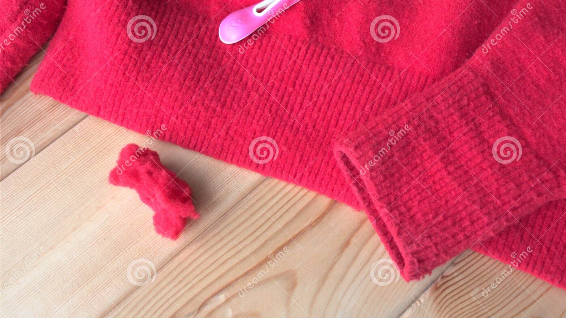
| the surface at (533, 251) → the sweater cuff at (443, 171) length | 8.6cm |
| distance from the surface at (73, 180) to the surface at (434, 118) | 25.4cm |
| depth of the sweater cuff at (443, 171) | 50.8cm |
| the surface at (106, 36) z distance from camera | 54.2cm |
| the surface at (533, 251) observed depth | 52.9cm |
